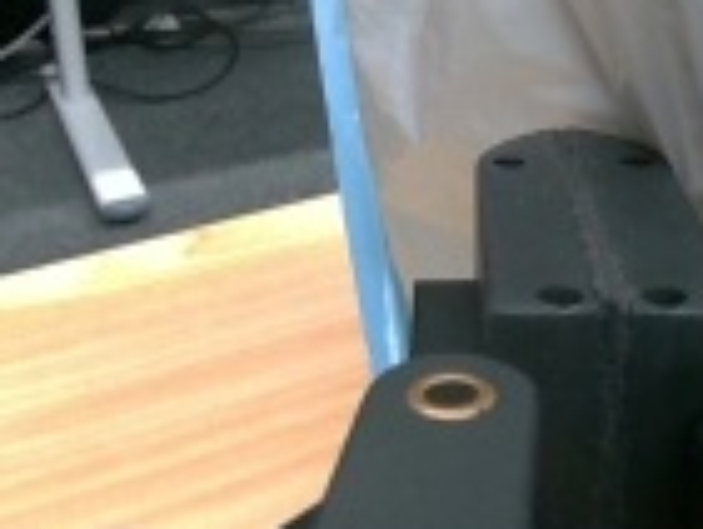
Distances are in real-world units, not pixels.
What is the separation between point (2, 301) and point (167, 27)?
1720 mm

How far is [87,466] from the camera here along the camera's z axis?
1.038 ft

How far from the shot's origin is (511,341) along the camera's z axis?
0.084 metres

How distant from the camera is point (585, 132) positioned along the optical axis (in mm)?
132

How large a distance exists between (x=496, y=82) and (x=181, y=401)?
21.8 centimetres

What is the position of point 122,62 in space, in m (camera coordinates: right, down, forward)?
(-0.403, -0.362, 1.945)

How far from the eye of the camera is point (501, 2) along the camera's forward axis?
5.34 inches

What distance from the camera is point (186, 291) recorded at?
0.379 m

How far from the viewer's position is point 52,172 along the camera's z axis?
1652 mm

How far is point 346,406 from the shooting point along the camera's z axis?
33.4 centimetres

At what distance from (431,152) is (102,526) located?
184mm

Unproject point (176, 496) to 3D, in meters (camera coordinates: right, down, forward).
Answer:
(-0.046, 0.062, 0.307)

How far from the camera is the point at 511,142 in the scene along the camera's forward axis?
0.130m

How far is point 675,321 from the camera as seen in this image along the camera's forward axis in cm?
8.1

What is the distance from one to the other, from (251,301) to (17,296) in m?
0.079

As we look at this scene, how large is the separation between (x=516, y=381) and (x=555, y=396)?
0.011m

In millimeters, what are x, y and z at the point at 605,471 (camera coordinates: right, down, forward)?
(20, 16, 85)
